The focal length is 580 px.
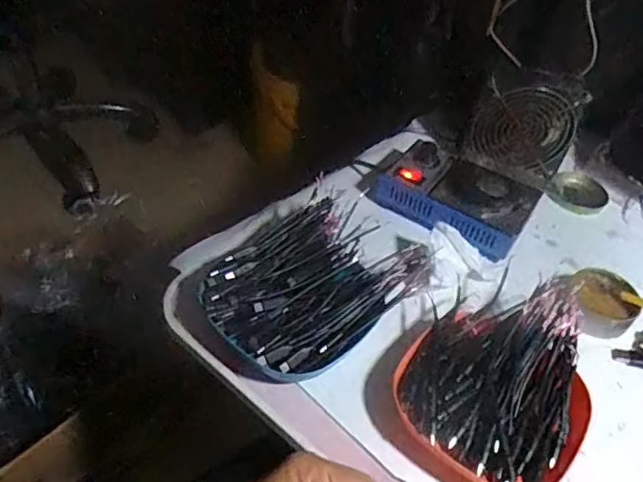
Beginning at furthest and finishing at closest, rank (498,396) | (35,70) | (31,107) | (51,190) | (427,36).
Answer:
(51,190) > (31,107) > (35,70) > (427,36) > (498,396)

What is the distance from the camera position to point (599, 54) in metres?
0.72

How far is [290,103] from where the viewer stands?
1124 mm

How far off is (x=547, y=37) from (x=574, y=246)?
11.59 inches

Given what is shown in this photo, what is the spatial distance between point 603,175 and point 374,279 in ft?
1.19

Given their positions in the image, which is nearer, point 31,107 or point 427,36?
point 427,36

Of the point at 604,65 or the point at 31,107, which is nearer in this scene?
the point at 604,65

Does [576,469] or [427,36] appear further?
[427,36]

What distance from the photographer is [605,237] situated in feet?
2.08

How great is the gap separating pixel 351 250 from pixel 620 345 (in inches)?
10.12

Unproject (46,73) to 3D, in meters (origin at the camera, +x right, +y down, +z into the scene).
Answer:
(-0.517, -0.315, 1.095)

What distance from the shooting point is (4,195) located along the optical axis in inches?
49.65

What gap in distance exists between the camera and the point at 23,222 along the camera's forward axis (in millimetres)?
1286

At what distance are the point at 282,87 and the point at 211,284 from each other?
0.70 metres

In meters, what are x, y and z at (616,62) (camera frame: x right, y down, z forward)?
(0.357, -0.217, 0.708)

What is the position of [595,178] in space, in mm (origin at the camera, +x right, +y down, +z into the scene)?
(325, -74, 692)

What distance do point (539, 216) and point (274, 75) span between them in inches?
24.08

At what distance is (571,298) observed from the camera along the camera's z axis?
1.594ft

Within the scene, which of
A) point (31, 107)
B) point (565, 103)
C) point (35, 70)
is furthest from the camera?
point (31, 107)

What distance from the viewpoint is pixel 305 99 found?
113.6 centimetres

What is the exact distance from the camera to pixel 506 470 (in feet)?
1.34

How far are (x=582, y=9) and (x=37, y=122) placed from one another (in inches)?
41.07

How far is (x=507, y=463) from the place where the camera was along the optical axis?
0.41 m
